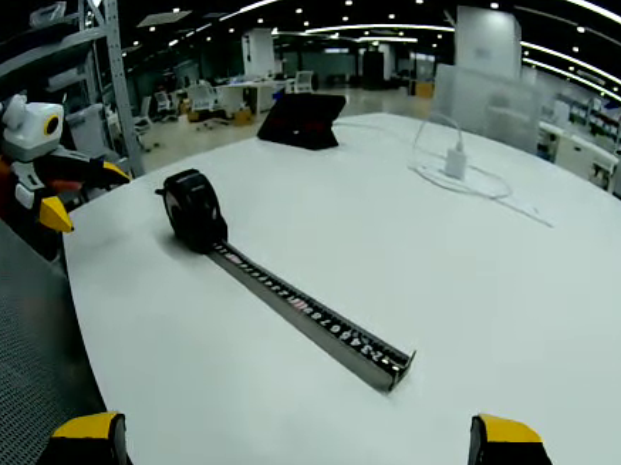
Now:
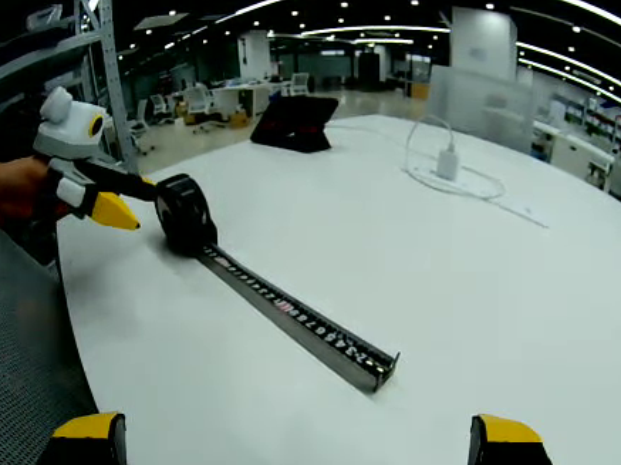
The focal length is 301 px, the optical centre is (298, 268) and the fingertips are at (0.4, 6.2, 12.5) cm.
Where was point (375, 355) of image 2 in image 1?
[391, 354]
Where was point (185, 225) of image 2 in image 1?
[195, 221]
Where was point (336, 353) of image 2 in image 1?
[351, 351]
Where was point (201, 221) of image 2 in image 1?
[211, 217]
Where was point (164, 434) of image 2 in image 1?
[173, 432]
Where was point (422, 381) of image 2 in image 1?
[437, 380]
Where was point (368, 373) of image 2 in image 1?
[384, 371]
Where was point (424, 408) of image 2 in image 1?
[437, 407]
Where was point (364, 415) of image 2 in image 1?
[375, 414]
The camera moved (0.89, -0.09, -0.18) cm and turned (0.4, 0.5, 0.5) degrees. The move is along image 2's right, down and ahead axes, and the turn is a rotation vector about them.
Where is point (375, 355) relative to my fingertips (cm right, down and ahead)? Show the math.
Match in image 1: (391, 354)
Lens distortion: too large to triangulate
Depth ≈ 19.6 cm
Right of the camera ≈ 5.3 cm
Down from the camera ≈ 6.0 cm
Offset = (right, down, depth) − fingertips = (5.3, 6.0, 19.6) − (0.4, 6.2, 12.5) = (4.9, -0.2, 7.1) cm
Between the fingers? no
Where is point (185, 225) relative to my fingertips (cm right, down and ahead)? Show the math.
Match in image 1: (195, 221)
Lens distortion: small
With the camera's turn undone = (195, 221) rotated by (-0.4, -0.5, -0.5) degrees = (192, 224)
Shift in x = 192 − 185 = 7 px, too small to triangulate
Depth ≈ 31.2 cm
Right of the camera ≈ -12.4 cm
Down from the camera ≈ -4.8 cm
Offset = (right, down, depth) − fingertips = (-12.4, -4.8, 31.2) − (0.4, 6.2, 12.5) = (-12.8, -11.0, 18.7) cm
Between the fingers? no
